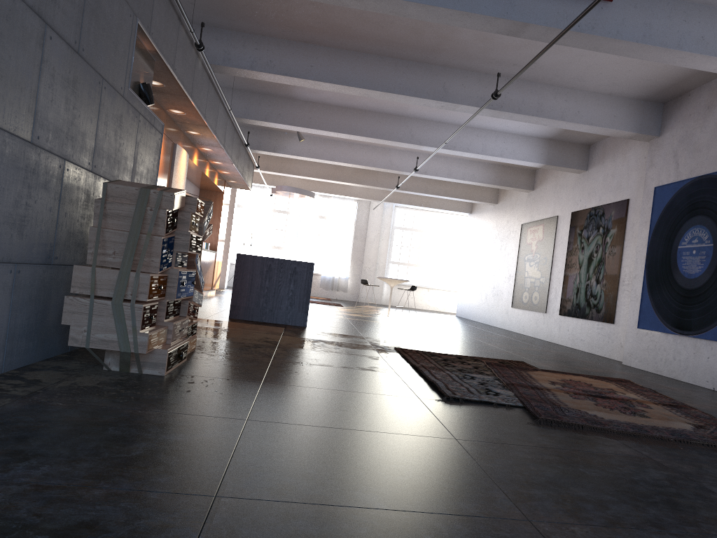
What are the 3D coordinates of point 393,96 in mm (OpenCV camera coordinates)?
(116, -2675, 8911)

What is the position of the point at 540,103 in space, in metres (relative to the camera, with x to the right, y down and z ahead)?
(2.26, -2.61, 9.05)

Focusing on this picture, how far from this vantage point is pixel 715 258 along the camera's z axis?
7638 mm

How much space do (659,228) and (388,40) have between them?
4.67 metres

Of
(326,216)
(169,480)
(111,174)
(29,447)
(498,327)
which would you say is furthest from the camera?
(326,216)

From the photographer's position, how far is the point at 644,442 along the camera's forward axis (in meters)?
3.83

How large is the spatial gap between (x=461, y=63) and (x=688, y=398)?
17.3 ft

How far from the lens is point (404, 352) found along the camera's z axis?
7.25 meters

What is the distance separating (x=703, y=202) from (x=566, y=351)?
145 inches

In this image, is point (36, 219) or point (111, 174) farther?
point (111, 174)

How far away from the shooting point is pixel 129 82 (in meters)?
5.15

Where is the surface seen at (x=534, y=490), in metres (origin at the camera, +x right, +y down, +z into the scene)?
(0.62, 0.86, 2.58)

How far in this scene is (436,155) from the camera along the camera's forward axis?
14762 mm

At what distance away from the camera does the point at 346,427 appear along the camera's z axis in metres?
3.27

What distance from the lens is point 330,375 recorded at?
4.96m

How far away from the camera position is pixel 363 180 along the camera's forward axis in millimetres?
17443

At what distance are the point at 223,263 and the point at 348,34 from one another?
41.8 ft

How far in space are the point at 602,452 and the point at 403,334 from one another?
22.1ft

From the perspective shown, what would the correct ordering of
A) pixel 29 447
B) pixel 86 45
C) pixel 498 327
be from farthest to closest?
pixel 498 327, pixel 86 45, pixel 29 447

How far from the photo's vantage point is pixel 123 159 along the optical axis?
17.3ft

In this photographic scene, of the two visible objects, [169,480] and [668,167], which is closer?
[169,480]

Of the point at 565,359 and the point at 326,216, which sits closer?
the point at 565,359

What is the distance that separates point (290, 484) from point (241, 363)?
284cm
